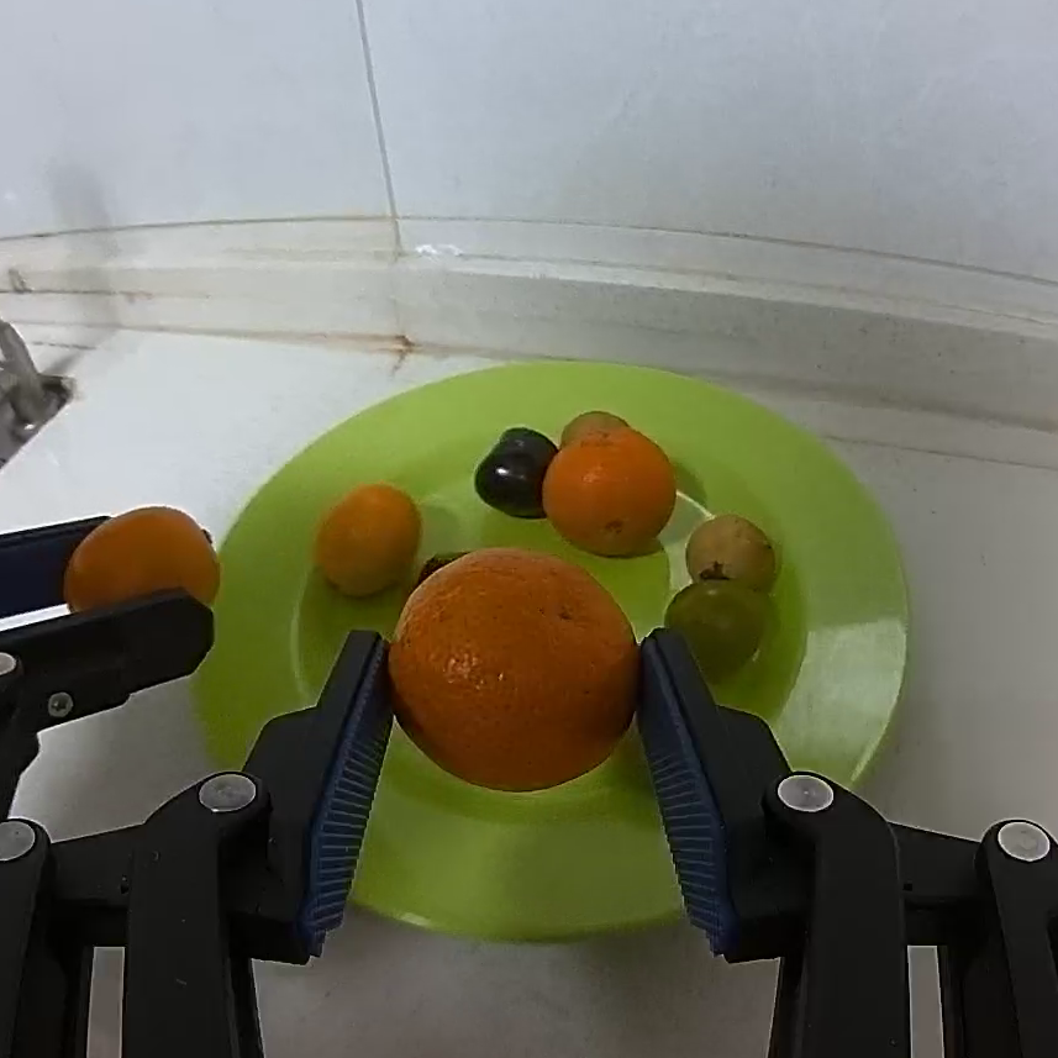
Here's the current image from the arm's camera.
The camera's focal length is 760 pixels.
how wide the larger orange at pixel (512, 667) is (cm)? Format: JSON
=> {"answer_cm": 3.8}
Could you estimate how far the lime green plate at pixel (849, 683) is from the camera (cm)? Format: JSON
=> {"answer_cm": 18.5}
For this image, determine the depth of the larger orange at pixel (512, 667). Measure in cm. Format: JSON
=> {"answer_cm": 10.6}
